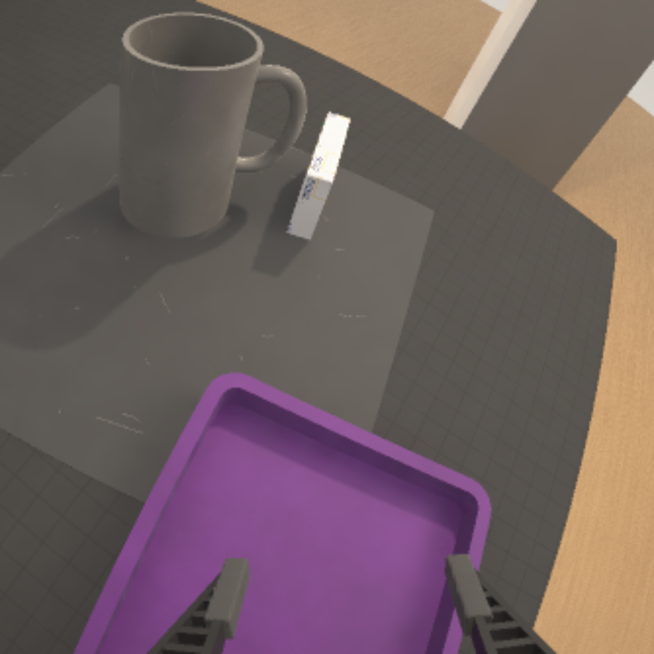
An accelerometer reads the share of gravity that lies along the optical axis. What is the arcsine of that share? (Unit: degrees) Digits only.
52
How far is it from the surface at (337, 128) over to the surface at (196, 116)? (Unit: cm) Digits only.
11.7
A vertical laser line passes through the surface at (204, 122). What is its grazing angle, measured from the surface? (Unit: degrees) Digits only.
0
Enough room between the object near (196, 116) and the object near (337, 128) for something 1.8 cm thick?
Nope.
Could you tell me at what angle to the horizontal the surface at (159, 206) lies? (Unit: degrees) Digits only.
90
